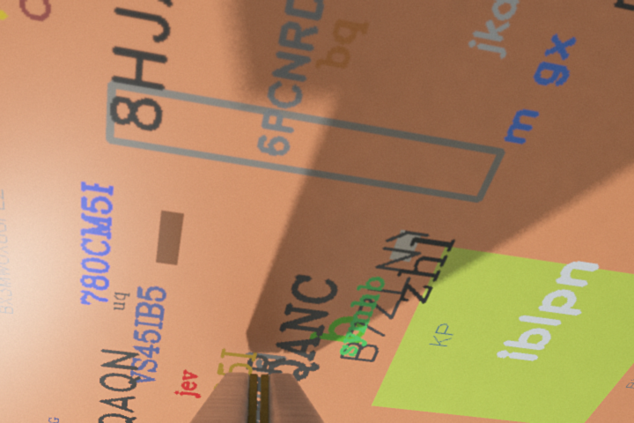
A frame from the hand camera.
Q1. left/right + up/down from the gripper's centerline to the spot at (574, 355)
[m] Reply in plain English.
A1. You point straight at the spot at (574, 355) after moving 0.076 m to the right and 0.002 m up.

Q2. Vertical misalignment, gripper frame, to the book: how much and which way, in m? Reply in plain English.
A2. The up/down move of the end effector in its own frame that lines it up with the book is 0.045 m up.

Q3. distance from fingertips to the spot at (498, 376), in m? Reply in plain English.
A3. Right now, the spot at (498, 376) is 0.060 m from the gripper tips.

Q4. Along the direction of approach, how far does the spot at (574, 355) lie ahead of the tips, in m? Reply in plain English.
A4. In the pointing direction, the distance still to close between the jaws and the spot at (574, 355) is 0.008 m.

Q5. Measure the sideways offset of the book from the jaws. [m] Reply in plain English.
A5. The left/right displacement of the book relative to the tool tip is 0.004 m to the right.

